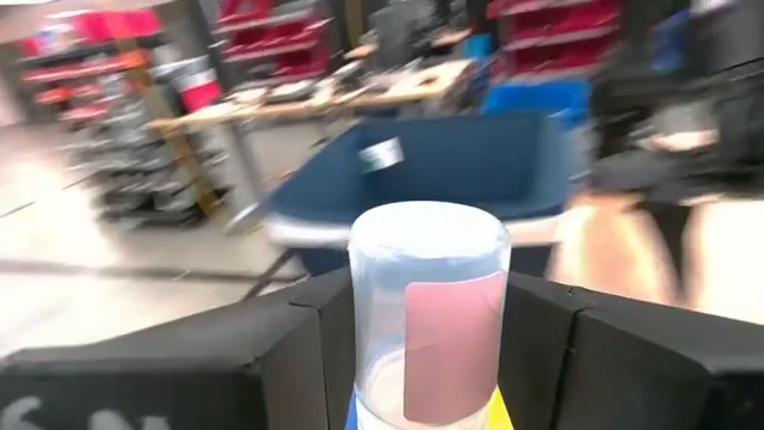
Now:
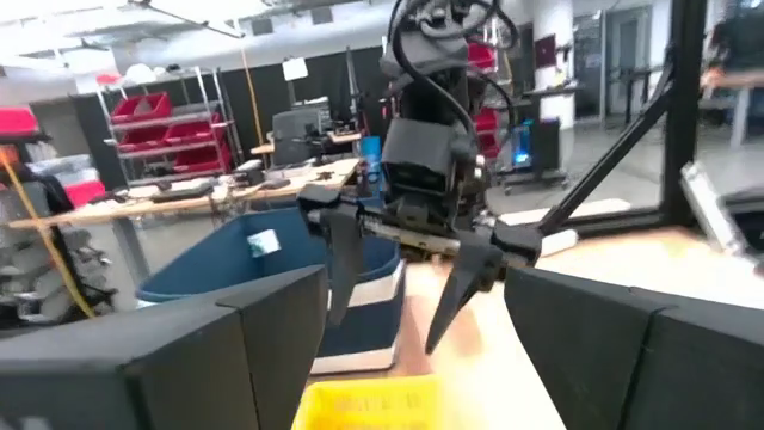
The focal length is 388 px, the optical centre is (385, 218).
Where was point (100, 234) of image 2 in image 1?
[218, 135]
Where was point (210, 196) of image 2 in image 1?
[314, 101]
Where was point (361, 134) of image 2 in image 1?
[466, 33]
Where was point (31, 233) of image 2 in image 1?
[164, 132]
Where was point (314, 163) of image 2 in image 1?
[414, 67]
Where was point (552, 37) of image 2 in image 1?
out of view
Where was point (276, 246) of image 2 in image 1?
[392, 161]
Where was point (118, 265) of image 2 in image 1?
[234, 164]
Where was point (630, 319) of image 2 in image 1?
on the gripper
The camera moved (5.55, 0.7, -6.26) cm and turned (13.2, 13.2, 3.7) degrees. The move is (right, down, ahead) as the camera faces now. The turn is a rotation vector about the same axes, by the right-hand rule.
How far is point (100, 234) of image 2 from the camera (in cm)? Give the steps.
Match in image 1: (218, 135)
Lens distortion: small
Corrected for the turn = (218, 135) rotated by (-13.2, -13.2, -3.7) degrees = (100, 236)
Parallax in y = 236 - 234 = 2 px, too small to triangulate
Depth by eye ≈ 343.3 cm
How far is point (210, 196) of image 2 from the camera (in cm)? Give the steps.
Match in image 1: (314, 101)
Lens distortion: small
Corrected for the turn = (314, 101) rotated by (-13.2, -13.2, -3.7) degrees = (216, 197)
Parallax in x = 216 - 210 = 6 px, too small to triangulate
Depth by eye ≈ 192.8 cm
